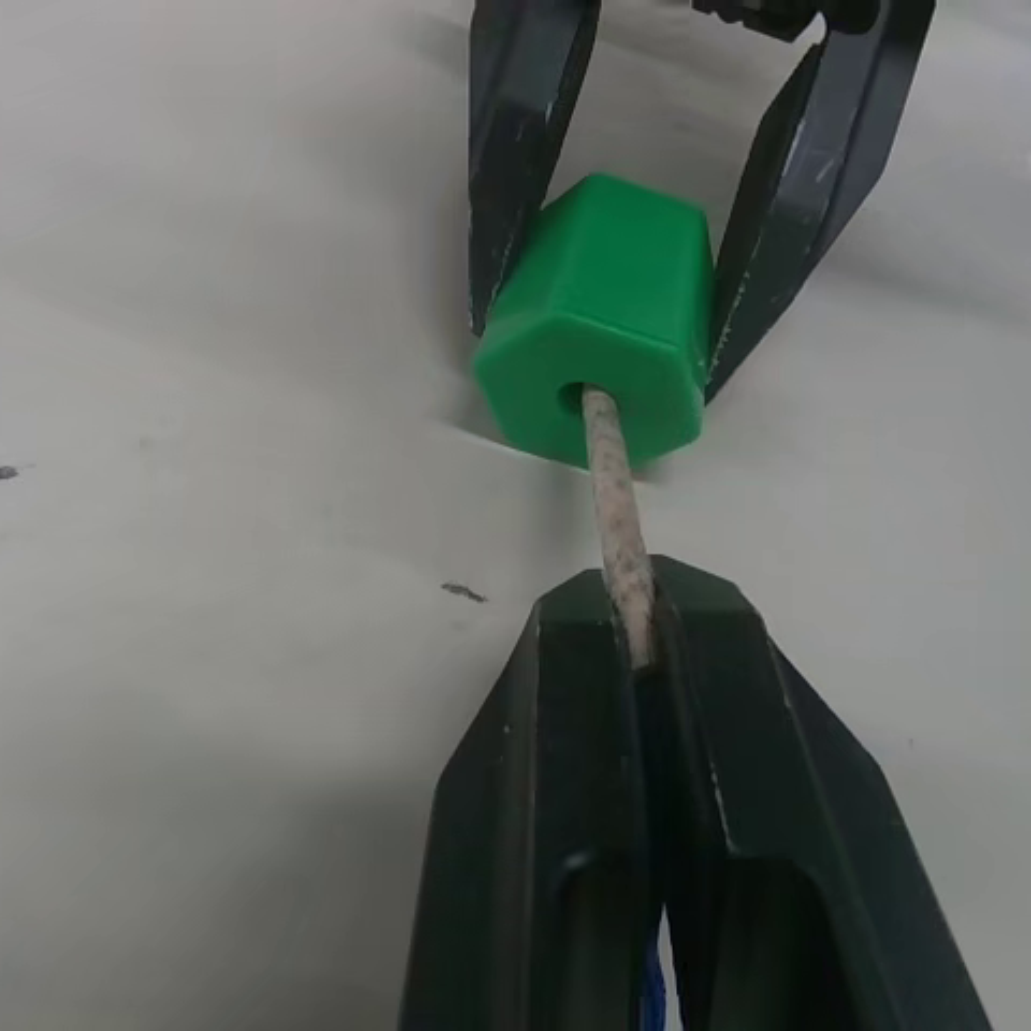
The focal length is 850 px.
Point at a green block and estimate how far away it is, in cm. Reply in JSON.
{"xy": [602, 306], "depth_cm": 10.7}
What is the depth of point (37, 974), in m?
0.084
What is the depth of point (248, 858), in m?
0.092
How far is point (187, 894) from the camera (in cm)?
8.9
